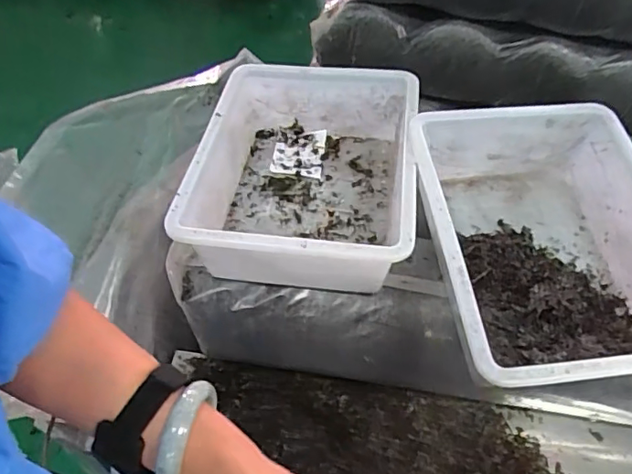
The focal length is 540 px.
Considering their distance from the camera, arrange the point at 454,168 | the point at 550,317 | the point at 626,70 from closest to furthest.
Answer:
the point at 550,317 < the point at 454,168 < the point at 626,70

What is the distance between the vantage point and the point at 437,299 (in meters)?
0.688

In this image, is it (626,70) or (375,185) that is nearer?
(375,185)

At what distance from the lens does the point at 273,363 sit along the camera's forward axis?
0.784m

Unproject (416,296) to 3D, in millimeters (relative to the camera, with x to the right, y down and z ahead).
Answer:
(129, 77, 691)

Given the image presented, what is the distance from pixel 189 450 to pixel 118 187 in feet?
2.509

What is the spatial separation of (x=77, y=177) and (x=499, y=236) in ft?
2.442

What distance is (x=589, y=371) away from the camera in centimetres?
52.2

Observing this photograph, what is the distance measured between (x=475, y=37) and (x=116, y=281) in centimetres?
91.1

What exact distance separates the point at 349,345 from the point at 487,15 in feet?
2.994

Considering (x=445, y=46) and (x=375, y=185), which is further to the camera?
(x=445, y=46)

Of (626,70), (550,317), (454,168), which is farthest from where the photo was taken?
(626,70)

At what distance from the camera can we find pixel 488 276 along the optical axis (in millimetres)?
650

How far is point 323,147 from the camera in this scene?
866 millimetres

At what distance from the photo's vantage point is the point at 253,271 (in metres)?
0.663

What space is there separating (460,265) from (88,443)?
1.994 ft

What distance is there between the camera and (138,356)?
0.376m

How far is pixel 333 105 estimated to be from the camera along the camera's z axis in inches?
33.76

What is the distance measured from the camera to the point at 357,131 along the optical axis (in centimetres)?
88.4

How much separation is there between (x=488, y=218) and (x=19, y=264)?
60.5 centimetres

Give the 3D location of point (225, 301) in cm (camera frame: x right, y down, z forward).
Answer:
(-11.8, 8.4, 70.5)

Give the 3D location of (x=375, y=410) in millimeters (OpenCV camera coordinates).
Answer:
(84, 245, 761)

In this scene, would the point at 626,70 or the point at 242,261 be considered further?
the point at 626,70
